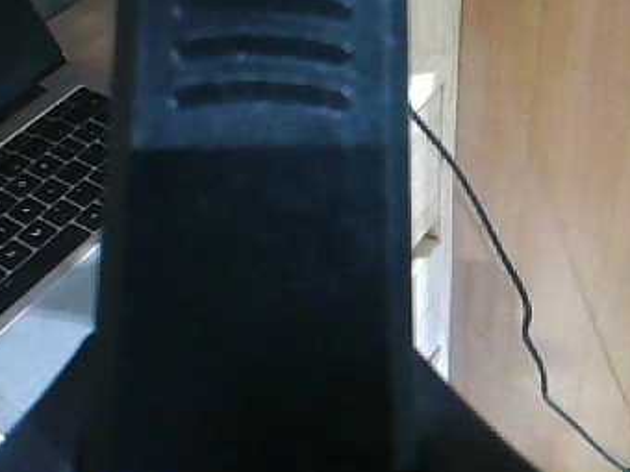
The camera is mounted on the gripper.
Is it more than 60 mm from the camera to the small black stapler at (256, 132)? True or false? true
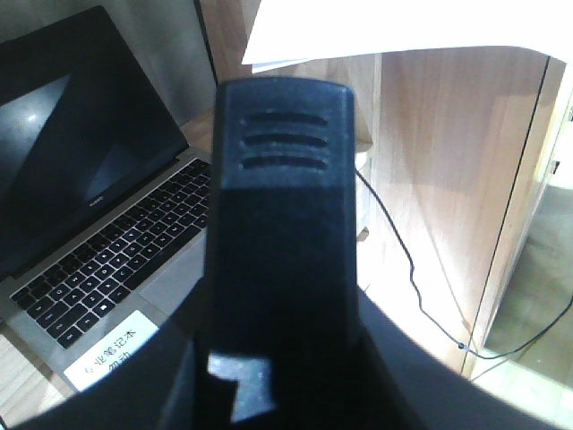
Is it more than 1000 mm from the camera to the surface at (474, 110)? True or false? false
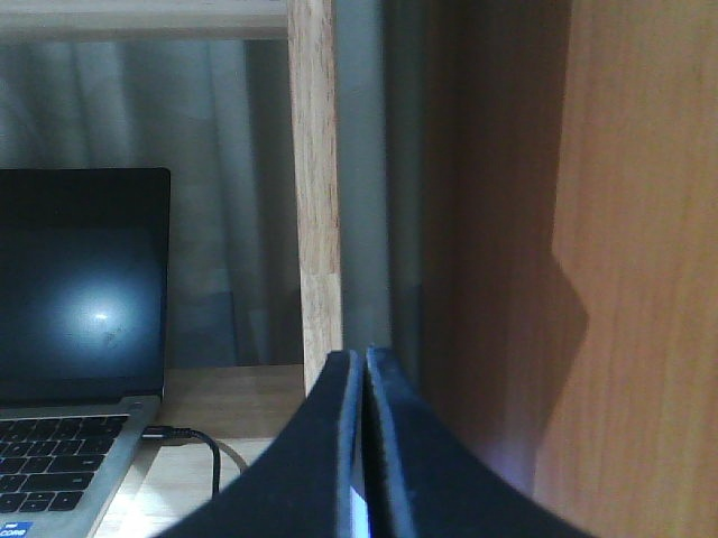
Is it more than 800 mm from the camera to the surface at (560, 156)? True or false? false
